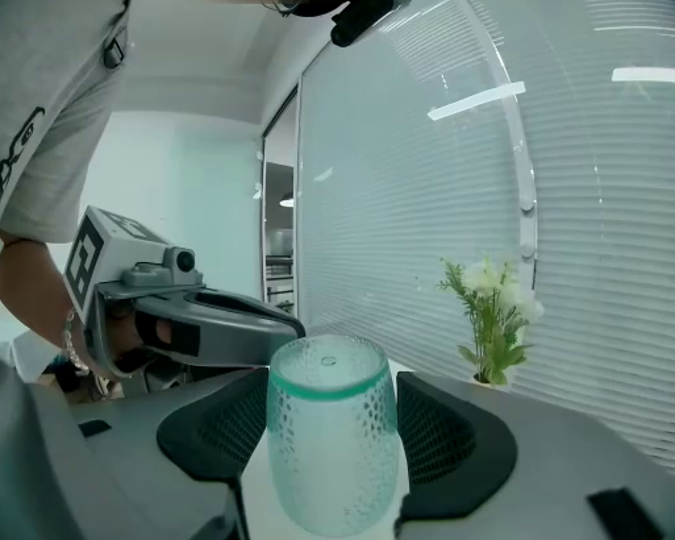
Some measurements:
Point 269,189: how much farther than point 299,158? 80 cm
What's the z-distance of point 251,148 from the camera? 183 cm
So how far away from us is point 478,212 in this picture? 44 cm
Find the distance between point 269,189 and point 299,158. 94 cm
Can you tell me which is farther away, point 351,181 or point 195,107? Point 195,107
